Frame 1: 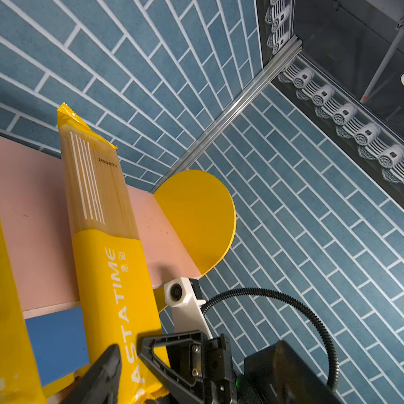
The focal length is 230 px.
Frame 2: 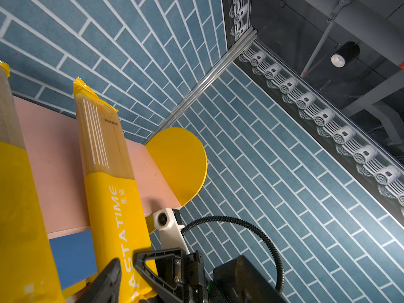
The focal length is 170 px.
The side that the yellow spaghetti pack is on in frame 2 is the left.
